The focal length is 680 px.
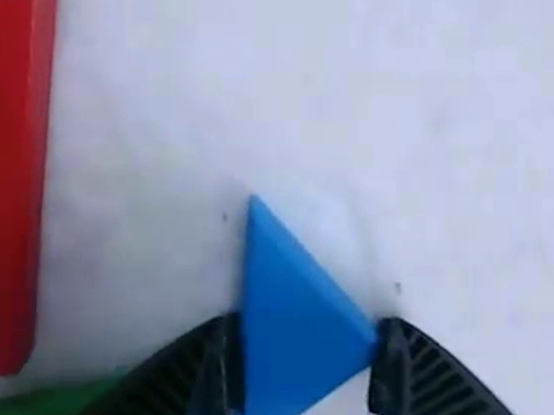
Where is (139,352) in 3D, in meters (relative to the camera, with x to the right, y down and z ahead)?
(-0.023, 0.024, 0.115)

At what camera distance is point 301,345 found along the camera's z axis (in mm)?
108

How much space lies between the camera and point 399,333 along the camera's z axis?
107 millimetres

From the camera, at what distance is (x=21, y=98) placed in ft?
0.306

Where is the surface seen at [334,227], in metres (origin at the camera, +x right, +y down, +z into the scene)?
(0.009, 0.003, 0.106)

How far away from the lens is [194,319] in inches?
4.42

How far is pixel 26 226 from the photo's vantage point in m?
0.099

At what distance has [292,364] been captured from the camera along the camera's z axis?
0.109 metres

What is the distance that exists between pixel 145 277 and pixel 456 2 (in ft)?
0.205

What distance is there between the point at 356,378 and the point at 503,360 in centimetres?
2.4

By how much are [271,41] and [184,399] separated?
5.3cm

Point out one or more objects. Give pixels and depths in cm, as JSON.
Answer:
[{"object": "small blue triangle", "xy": [279, 302], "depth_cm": 10.6}]

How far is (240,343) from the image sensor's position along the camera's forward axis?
0.111 metres

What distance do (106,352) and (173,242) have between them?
23 mm

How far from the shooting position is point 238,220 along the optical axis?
106 millimetres
